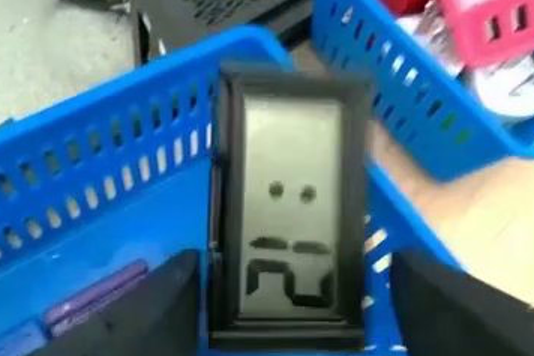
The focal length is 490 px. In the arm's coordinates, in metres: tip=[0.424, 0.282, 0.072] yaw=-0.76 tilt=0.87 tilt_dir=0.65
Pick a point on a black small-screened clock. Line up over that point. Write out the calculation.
Black small-screened clock: at (284, 227)
Where the gripper would land: (293, 264)
Gap right in the image ≈ -0.006 m
Gap up in the image ≈ 0.003 m
Image right, in the arm's axes = (cos(yaw), sin(yaw)) = (cos(-0.76), sin(-0.76)) = (0.725, -0.689)
Image up, in the arm's axes = (-sin(yaw), cos(yaw)) = (0.689, 0.725)
Move = gap right × image right + gap up × image up = -0.006 × (0.725, -0.689) + 0.003 × (0.689, 0.725) = (-0.002, 0.006) m
New position = tip + move = (0.424, 0.282) + (-0.002, 0.006) = (0.422, 0.288) m
Length of the move = √((-0.002)² + 0.006²) = 0.006 m
Lined up before the move (within 0.02 m)? 0.006 < 0.02, so yes
